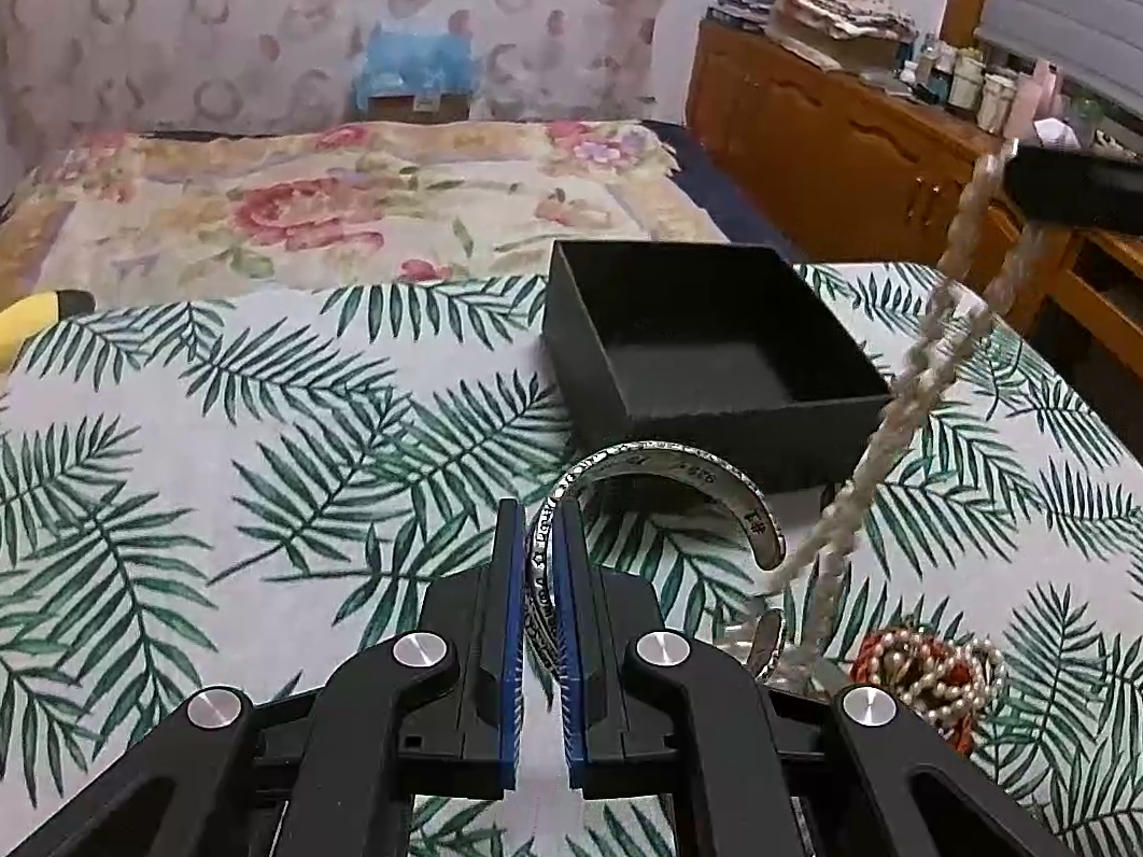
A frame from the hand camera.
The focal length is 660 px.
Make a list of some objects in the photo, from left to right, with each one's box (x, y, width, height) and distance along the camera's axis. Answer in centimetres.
- blue plastic bag: [353, 25, 125, 89], 188.1 cm
- black open box: [544, 240, 345, 252], 36.4 cm
- wooden cabinet: [688, 25, 306, 239], 157.0 cm

